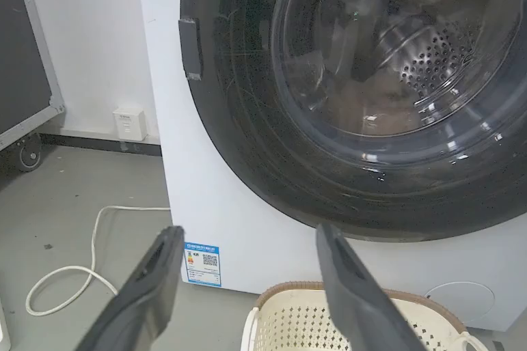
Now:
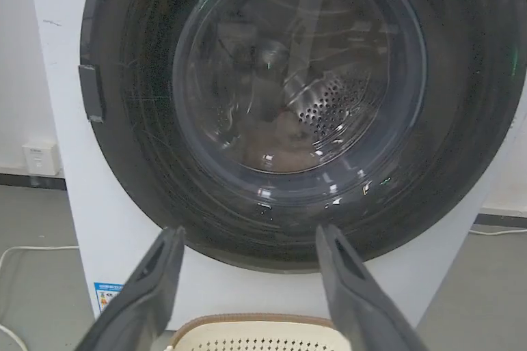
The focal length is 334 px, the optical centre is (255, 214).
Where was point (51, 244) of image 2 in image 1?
[140, 205]
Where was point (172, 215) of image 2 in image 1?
[263, 178]
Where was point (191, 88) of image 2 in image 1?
[289, 41]
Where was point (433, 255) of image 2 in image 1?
out of view
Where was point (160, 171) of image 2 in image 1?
[254, 132]
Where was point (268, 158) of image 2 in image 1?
[371, 119]
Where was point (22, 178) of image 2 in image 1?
[113, 143]
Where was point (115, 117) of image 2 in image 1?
[211, 74]
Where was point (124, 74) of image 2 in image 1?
[222, 26]
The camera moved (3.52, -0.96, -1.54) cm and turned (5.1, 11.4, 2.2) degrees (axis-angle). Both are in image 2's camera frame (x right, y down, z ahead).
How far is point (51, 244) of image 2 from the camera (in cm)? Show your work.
Same point in image 1: (140, 205)
Lens distortion: small
With the camera's turn undone = (140, 205) rotated by (-5.1, -11.4, -2.2) degrees = (59, 242)
Disparity in x = 59 − 51 = 8 px, too small to triangulate
Depth ≈ 88.6 cm
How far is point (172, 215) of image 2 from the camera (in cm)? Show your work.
Same point in image 1: (263, 178)
Lens distortion: small
With the camera's turn undone = (263, 178) rotated by (-5.1, -11.4, -2.2) degrees = (195, 209)
Disparity in x = 195 − 172 = 23 px
Pixels from centre = 195 − 255 = -60 px
Depth = (focal length × move right − pixels from centre × move ahead) ÷ disparity = (334 × 3.52 − (-60) × (-1.54)) ÷ 23 = (1175.68 − 92.4) ÷ 23 = 1083.28 ÷ 23 = 47.1 cm
